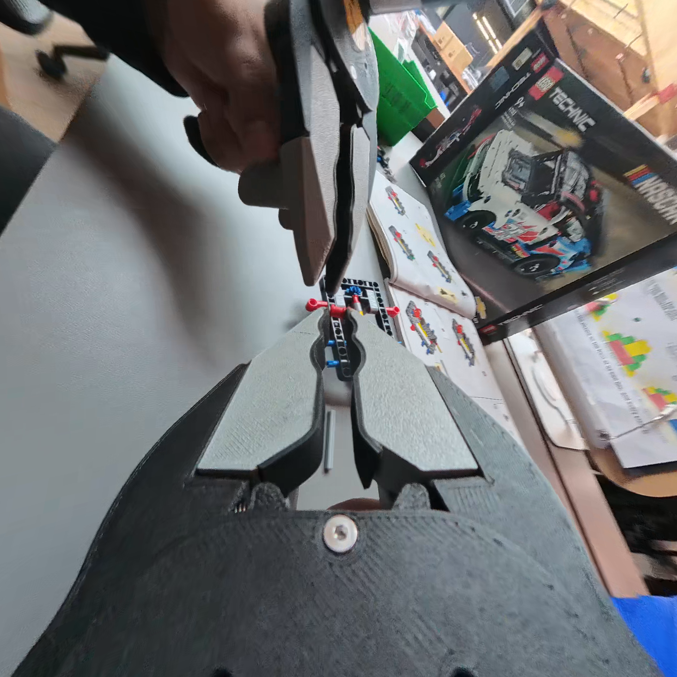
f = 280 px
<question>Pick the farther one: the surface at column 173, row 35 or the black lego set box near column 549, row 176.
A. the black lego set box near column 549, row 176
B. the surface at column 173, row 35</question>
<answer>A. the black lego set box near column 549, row 176</answer>
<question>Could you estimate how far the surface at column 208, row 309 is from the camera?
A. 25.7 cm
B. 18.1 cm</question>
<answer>B. 18.1 cm</answer>
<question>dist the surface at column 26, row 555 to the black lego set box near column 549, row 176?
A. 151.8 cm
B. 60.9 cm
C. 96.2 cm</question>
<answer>B. 60.9 cm</answer>
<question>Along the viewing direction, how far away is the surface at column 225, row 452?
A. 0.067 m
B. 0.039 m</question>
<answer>A. 0.067 m</answer>
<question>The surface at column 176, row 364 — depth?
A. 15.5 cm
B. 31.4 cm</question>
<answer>A. 15.5 cm</answer>
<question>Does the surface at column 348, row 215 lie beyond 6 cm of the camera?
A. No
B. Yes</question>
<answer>B. Yes</answer>
